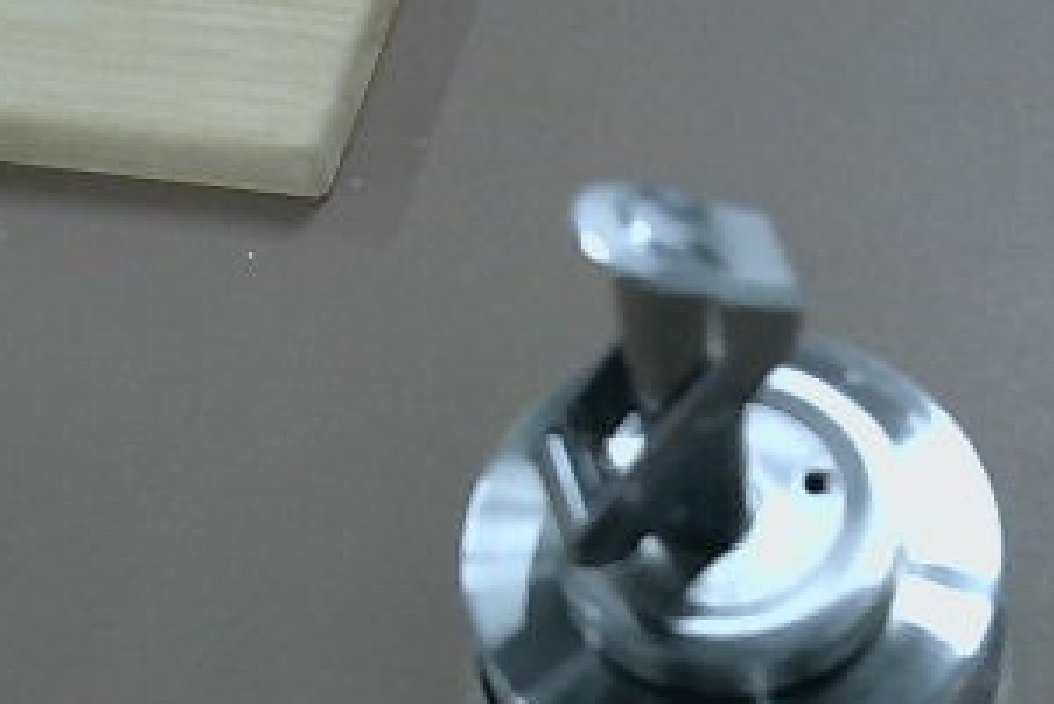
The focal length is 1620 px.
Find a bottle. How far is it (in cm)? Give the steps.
Location: (730, 544)
Edge pixels: (481, 679), (999, 679)
Size in pixels = 999 − 481 = 518 px
Actual size ≈ 4.9 cm
Depth = focal length × actual size / size in pixels = 1620 × 4.9 / 518 = 15.3 cm
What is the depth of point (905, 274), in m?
0.37
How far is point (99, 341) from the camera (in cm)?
36.5
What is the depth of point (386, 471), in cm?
34.8
